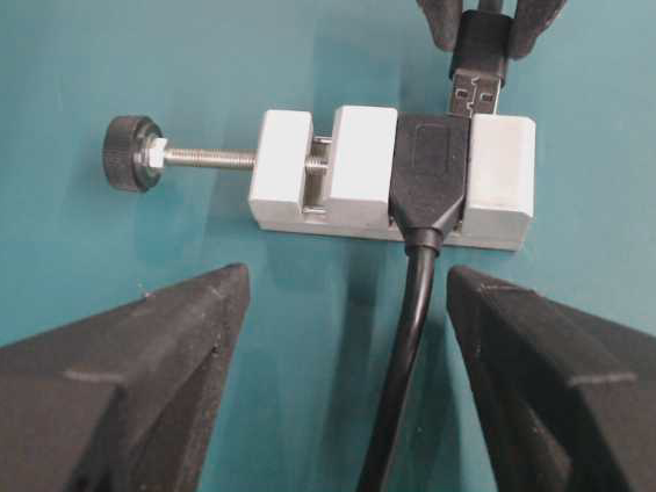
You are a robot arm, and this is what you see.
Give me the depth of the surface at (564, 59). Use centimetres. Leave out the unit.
20.5

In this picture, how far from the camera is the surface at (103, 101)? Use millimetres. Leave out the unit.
207

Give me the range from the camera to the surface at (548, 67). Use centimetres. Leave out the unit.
20.5

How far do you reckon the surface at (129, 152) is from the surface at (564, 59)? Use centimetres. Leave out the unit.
12.1

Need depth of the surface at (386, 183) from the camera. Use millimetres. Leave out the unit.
167

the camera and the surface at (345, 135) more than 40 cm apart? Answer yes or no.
No.

